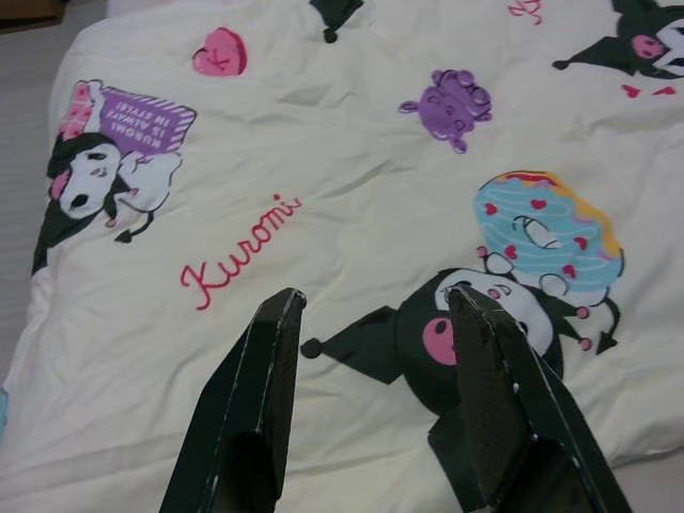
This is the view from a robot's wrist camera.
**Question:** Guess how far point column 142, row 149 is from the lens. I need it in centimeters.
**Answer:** Looks like 43.9 centimeters.

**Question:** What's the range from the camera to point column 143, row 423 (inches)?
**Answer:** I'd say 12.1 inches.

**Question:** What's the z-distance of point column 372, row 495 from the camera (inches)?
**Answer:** About 11.9 inches from the camera.

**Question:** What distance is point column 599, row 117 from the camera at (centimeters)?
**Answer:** 47.0 centimeters, roughly.

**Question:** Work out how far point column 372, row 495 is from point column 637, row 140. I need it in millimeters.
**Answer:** Roughly 432 millimeters.

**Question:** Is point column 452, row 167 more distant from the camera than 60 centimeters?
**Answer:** No.

